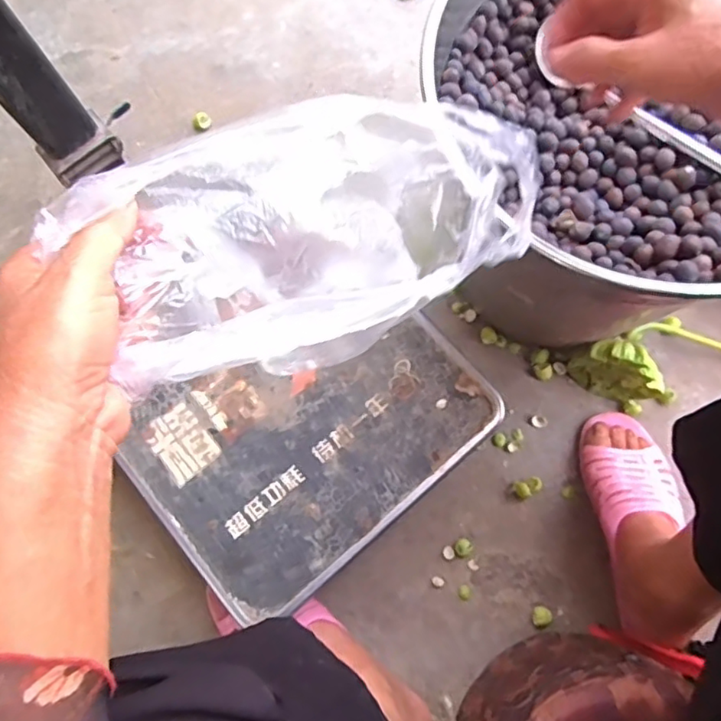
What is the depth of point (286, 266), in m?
0.277
